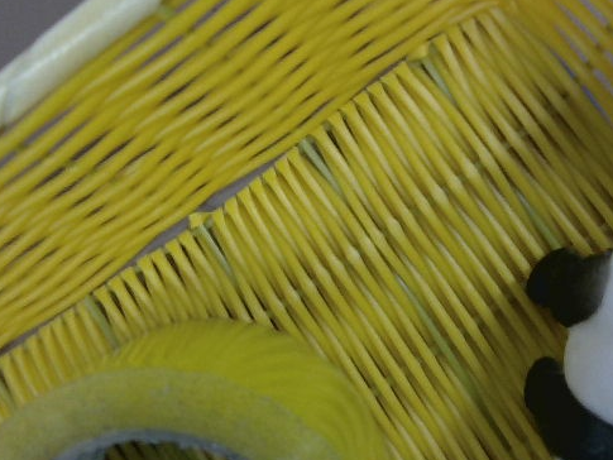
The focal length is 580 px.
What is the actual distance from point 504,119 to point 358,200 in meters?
0.049

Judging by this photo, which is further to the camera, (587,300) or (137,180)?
(137,180)

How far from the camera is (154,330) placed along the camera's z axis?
0.575 feet

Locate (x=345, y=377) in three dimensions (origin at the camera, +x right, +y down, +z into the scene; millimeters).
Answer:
(12, 44, 177)

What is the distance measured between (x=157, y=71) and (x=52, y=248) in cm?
6.3

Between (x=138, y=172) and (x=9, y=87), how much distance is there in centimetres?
3.9

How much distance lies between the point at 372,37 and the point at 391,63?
0.047 feet

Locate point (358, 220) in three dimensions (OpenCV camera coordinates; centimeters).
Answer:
(1.6, -0.3, 17.6)

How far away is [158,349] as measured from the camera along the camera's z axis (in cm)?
15.6

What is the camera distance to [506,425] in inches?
6.79

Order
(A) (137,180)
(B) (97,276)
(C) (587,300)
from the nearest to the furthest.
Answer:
(C) (587,300)
(A) (137,180)
(B) (97,276)

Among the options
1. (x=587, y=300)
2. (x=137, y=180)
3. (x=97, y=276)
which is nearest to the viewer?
(x=587, y=300)

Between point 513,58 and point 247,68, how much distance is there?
0.257ft

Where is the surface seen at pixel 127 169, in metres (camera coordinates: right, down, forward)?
(-0.048, -0.016, 0.156)

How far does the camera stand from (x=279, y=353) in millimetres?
165

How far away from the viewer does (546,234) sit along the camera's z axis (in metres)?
0.168

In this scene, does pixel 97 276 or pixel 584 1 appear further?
pixel 97 276

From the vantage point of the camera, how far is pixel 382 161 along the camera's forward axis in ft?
0.571

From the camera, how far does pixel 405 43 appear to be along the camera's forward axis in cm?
16.3

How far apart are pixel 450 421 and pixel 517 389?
0.022m

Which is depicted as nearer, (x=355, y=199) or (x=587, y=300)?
(x=587, y=300)

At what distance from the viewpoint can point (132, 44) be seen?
0.422 ft

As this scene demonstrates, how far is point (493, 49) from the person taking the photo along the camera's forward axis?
0.167m
